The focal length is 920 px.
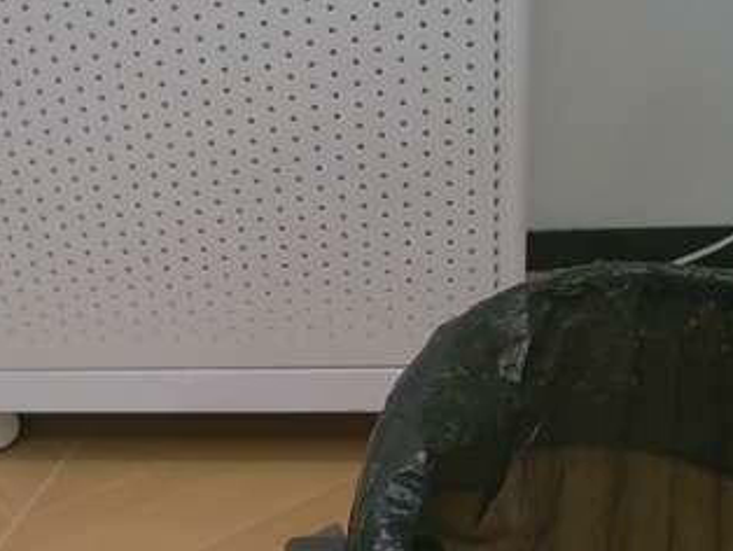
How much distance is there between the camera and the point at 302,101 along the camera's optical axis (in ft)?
2.348

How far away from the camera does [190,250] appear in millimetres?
762

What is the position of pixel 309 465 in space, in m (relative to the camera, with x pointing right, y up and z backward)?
(-0.052, -0.172, -0.819)

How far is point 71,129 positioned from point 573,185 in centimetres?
72.3

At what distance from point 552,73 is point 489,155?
0.531 metres

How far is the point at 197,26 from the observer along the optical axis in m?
0.703

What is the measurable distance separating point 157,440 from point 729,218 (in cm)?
80.5

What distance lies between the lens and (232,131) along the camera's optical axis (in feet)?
2.385

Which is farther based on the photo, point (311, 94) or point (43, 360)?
point (43, 360)

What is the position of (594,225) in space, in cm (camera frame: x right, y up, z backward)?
(30.4, 6.5, -126.3)

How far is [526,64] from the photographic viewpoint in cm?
71.8

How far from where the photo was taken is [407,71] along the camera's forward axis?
2.308 feet

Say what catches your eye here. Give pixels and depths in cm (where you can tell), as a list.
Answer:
- mesh trash bin [687,468]
- matt white perforated appliance [173,75]: 71.6 cm

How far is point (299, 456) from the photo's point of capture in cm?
83.8

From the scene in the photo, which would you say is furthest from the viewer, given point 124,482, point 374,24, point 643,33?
point 643,33

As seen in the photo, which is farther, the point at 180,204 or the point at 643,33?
the point at 643,33

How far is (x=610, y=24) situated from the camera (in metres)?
1.181

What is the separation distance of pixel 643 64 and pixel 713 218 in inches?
8.86
